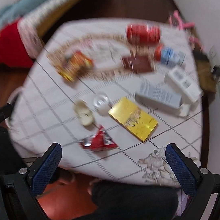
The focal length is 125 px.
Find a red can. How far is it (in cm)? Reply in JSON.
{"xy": [143, 32], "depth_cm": 31.9}
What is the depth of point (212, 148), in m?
0.50
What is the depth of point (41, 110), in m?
0.31
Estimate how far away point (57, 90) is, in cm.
32.9
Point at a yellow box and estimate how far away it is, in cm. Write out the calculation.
Position in the image: (133, 120)
Edge pixels: (114, 104), (151, 132)
Apparent span = sqrt((151 - 114)**2 + (132 - 104)**2) = 46 px
Real span ~ 10.3 cm
Distance from the camera = focal length * real span / apparent span = 125 * 10.3 / 46 = 28.0 cm
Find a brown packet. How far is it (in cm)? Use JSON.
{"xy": [137, 64], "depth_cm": 31.7}
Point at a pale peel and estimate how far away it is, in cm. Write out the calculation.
Position in the image: (84, 113)
Edge pixels: (77, 100), (90, 125)
Apparent span = sqrt((90 - 77)**2 + (125 - 100)**2) = 28 px
Real span ~ 6.6 cm
Distance from the camera = focal length * real span / apparent span = 125 * 6.6 / 28 = 29.5 cm
